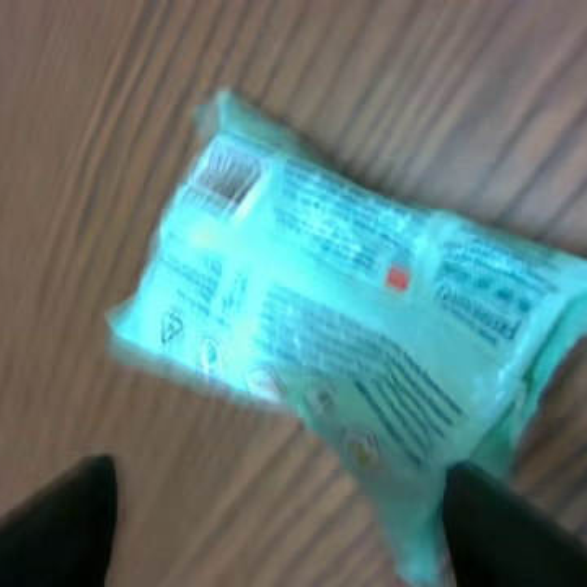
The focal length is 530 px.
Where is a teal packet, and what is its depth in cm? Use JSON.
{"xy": [336, 307], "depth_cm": 13.3}
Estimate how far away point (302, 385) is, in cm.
13.9
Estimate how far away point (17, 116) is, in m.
0.224
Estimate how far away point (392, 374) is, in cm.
12.7
